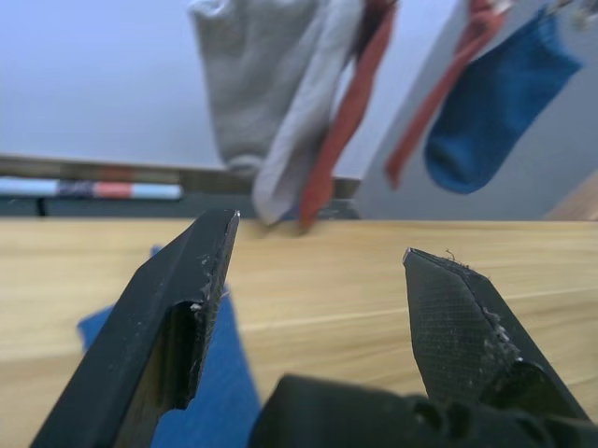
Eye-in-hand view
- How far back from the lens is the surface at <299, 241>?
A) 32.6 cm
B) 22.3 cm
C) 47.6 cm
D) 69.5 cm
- A
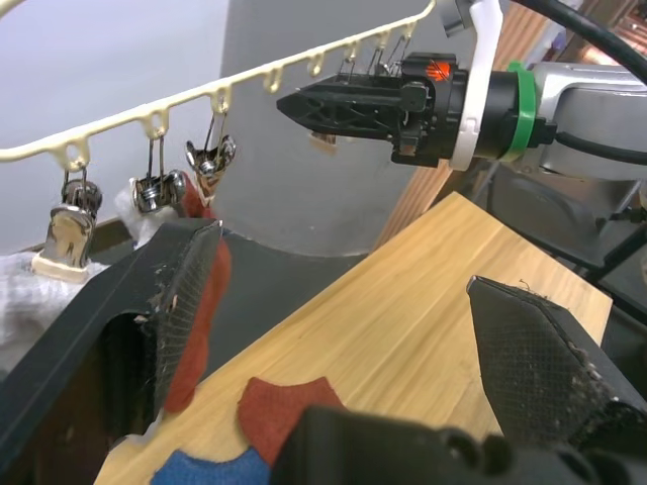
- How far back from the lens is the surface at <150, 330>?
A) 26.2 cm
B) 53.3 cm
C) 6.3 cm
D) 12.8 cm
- C
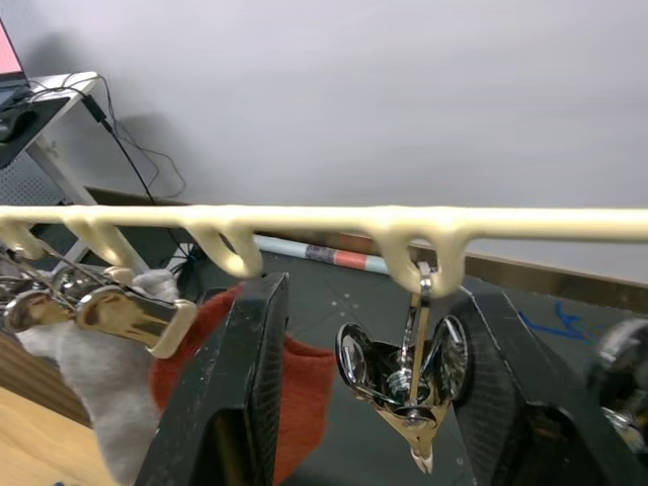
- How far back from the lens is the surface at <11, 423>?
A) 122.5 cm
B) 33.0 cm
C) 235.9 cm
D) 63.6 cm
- B
